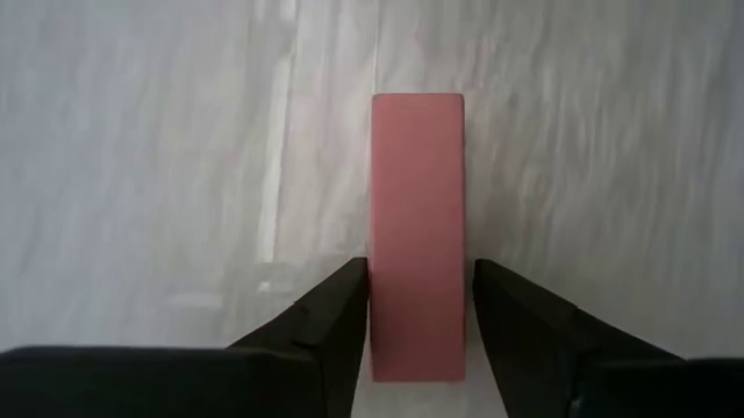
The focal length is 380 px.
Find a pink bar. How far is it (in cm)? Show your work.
Location: (416, 221)
Edges: (415, 93), (418, 381)
Size in pixels = √((418 − 415)² + (381 − 93)²) = 288 px
Real size ≈ 6.9 cm
Distance = focal length × real size ÷ size in pixels = 380 × 6.9 ÷ 288 = 9.1 cm
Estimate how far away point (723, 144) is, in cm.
10.4
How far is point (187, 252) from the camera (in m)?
0.109
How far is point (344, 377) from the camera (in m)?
0.077
